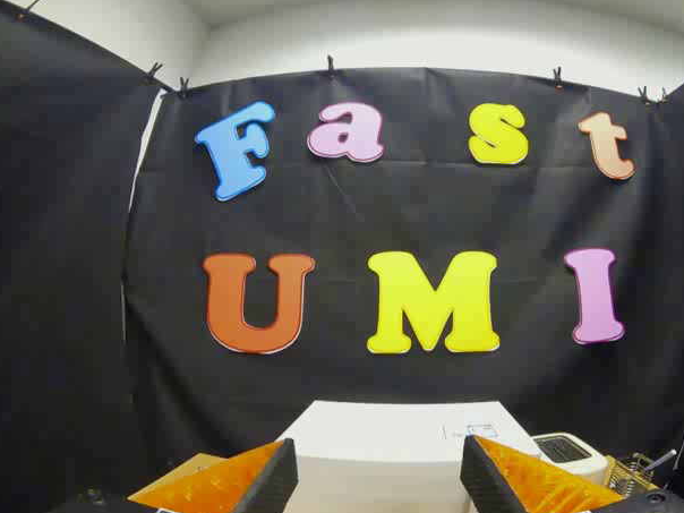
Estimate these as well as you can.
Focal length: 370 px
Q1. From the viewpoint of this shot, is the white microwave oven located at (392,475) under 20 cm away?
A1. No.

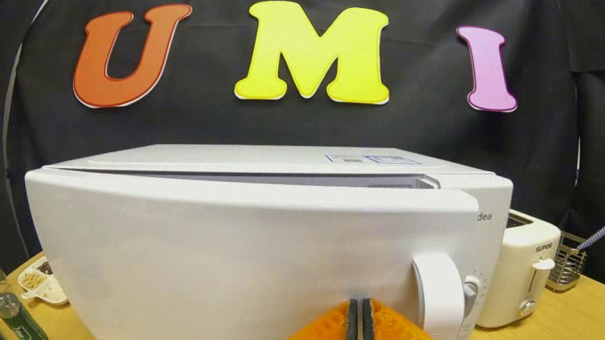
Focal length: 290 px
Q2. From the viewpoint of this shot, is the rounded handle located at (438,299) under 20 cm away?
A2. Yes.

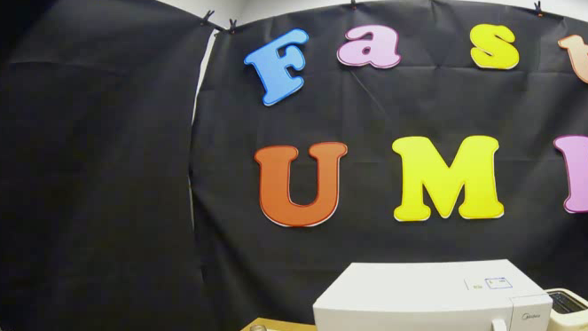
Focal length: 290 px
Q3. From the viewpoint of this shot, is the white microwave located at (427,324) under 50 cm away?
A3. Yes.

